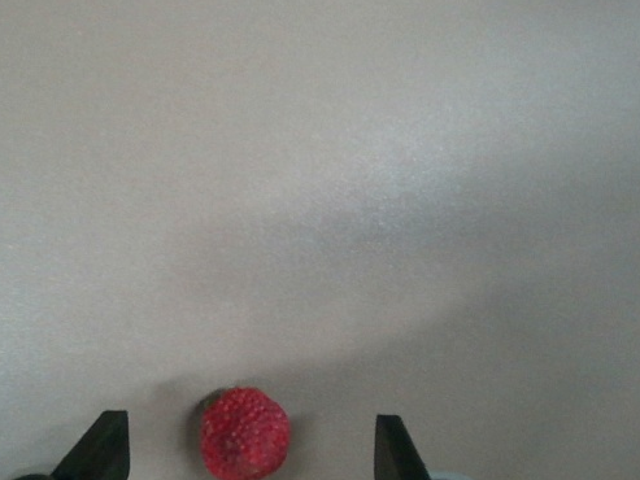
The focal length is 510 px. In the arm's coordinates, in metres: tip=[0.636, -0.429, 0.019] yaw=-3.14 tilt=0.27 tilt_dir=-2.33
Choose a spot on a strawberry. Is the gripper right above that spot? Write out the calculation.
Strawberry: pixel (246, 428)
Going straight down, the gripper lands at: (251, 450)
Offset right in the image ≈ -0.002 m
Offset up in the image ≈ 0.007 m
Image right, in the arm's axes = (cos(yaw), sin(yaw)) = (cos(-3.14), sin(-3.14)) = (-1.000, -0.002)
Image up, in the arm's axes = (-sin(yaw), cos(yaw)) = (0.002, -1.000)
Move = offset right × image right + offset up × image up = -0.002 × (-1.000, -0.002) + 0.007 × (0.002, -1.000) = (0.002, -0.007) m
New position = tip + move = (0.636, -0.429) + (0.002, -0.007) = (0.638, -0.436) m
Length of the move = √(0.002² + (-0.007)²) = 0.007 m
Lined up (within 0.02 m)? 0.007 < 0.02, so yes
